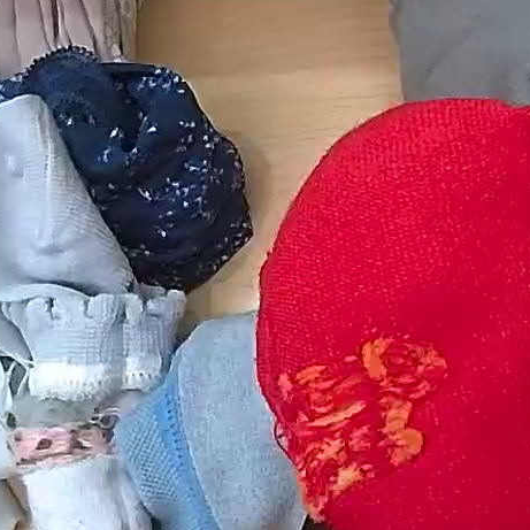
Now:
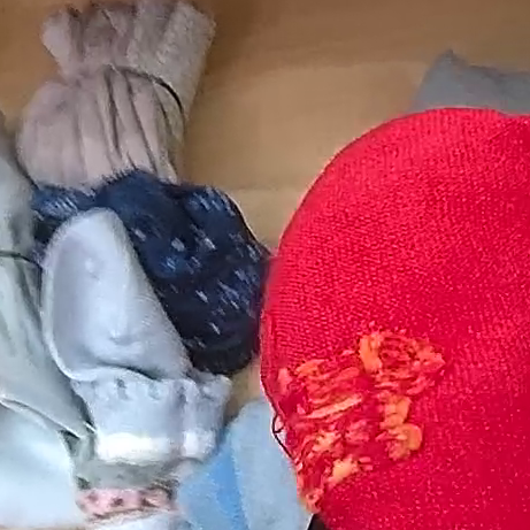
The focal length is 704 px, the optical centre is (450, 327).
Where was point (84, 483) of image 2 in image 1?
[12, 421]
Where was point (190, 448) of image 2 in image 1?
[132, 378]
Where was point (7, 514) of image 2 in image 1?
out of view
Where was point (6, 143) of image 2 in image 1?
out of view
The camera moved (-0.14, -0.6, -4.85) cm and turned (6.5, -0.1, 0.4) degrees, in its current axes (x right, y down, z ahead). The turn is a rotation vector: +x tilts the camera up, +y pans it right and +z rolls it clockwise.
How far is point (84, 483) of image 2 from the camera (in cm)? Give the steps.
Same point in image 1: (12, 421)
Lens distortion: too large to triangulate
Depth by eye ≈ 23.6 cm
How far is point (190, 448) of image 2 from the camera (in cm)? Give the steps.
Same point in image 1: (132, 378)
Lens distortion: too large to triangulate
Depth by eye ≈ 24.3 cm
